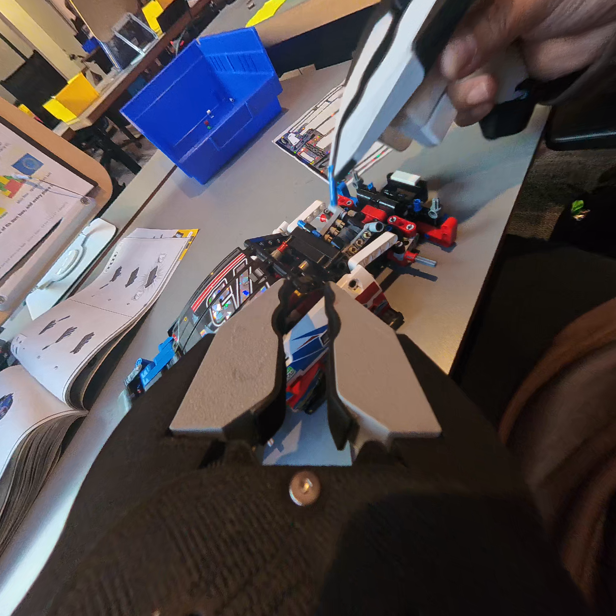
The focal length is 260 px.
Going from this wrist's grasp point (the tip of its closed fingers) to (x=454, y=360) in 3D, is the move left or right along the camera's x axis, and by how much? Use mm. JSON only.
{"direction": "right", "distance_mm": 93}

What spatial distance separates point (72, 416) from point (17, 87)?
12.316 feet

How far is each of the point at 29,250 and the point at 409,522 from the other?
580 mm

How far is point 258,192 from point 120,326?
0.245 metres

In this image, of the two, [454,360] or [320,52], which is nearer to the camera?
[454,360]

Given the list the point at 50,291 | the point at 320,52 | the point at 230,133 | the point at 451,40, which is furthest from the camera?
the point at 50,291

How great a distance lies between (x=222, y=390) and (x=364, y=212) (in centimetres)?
18.2

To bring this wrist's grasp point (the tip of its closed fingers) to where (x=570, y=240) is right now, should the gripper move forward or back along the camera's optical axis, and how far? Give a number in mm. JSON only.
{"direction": "forward", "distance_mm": 472}

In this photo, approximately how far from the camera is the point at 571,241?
2.036 ft

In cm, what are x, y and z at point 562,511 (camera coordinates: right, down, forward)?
(12.3, 9.8, 12.4)

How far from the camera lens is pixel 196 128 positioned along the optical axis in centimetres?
58.4

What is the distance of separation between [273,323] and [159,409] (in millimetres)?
46

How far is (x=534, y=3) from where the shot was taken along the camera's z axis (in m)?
0.127

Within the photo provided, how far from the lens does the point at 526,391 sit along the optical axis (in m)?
0.197

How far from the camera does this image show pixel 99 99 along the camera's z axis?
1381mm

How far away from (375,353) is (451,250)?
153 mm

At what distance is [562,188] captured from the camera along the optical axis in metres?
0.841

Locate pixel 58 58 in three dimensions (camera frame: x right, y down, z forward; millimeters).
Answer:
(-4469, -4469, 4624)

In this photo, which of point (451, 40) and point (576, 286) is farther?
point (576, 286)

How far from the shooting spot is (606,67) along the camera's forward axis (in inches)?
6.24

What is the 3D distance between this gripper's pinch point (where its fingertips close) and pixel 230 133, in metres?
0.377

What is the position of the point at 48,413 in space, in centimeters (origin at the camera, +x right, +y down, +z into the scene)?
(-27.4, 11.2, 27.3)

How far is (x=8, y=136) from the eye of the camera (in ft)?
1.296

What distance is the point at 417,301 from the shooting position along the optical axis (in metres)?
0.191

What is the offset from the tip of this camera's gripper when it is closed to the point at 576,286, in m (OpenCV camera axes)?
(0.234, -0.003, 0.072)

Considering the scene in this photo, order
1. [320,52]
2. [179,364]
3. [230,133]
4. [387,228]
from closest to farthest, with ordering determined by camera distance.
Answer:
[179,364] < [387,228] < [230,133] < [320,52]

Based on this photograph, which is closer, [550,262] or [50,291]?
[550,262]
